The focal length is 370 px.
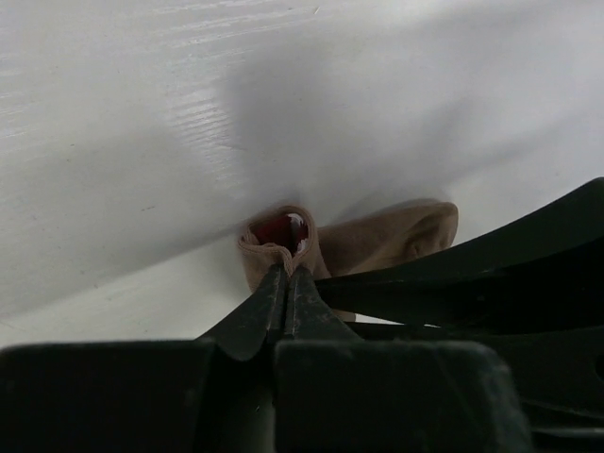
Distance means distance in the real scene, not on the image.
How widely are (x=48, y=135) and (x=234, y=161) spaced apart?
2.41 inches

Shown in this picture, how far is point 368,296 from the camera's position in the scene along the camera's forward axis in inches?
6.31

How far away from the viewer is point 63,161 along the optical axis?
0.380ft

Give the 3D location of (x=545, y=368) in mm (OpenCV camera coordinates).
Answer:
(64, 36, 96)

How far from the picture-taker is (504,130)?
22.6cm

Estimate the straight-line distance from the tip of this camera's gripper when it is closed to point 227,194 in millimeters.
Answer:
41

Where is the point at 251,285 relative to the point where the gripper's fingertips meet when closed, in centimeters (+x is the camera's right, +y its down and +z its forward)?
(-1.9, 0.9, 2.3)

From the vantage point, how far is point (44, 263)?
12.9cm

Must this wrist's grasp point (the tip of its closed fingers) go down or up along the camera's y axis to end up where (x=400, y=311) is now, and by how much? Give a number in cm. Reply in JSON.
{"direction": "down", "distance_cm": 1.9}

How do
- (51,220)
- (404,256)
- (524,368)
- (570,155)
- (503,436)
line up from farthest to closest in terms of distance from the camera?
(570,155)
(404,256)
(51,220)
(524,368)
(503,436)

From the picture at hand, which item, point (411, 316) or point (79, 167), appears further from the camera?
point (411, 316)

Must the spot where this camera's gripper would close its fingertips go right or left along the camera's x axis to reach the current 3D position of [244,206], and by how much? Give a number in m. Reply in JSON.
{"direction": "left", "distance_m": 0.020}

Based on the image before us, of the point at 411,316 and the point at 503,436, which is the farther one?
the point at 411,316

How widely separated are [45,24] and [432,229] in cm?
20.1

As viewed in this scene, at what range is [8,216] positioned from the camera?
0.116 meters

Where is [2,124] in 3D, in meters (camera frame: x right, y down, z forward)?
(-0.085, -0.030, 0.103)

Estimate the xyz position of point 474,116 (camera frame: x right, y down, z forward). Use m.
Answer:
(0.095, -0.064, 0.205)

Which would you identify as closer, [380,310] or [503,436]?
[503,436]

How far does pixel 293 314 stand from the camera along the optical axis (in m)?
0.092

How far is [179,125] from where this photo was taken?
0.128m

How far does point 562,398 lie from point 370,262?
124 millimetres

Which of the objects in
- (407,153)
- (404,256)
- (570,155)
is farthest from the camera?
(570,155)

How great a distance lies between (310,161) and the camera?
16.4 centimetres

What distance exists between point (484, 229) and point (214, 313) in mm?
209

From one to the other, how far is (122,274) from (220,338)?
0.089m

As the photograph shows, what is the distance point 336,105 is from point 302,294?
8.8 centimetres

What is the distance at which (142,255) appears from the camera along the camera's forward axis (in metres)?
0.147
